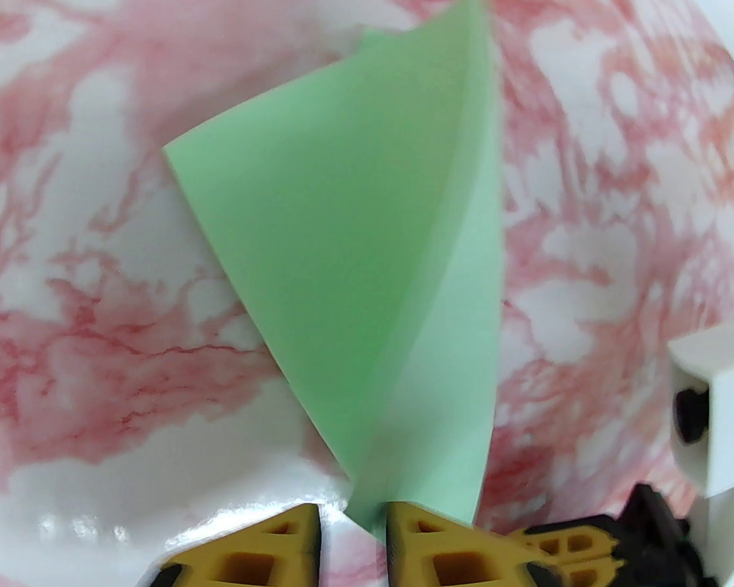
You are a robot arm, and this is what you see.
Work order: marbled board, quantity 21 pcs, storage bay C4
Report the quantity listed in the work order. 21 pcs
please estimate depth for point 203,395
I need it in centimetres. Roughly is fine. 10
Estimate depth: point 290,359. I need it in centimetres. Roughly is fine. 10
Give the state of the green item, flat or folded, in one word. Folded
Need depth of the point @ 362,227 from the camera. I need it in centimetres. Roughly is fine. 11
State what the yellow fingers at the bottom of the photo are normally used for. Gripping and picking up objects
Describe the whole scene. A piece of light green paper, bent over on itself, lies on a glossy surface with a red and white marbled pattern. Yellow gripper fingers reach in from the bottom edge, and a white object with a dark round hole is partly visible at the right.
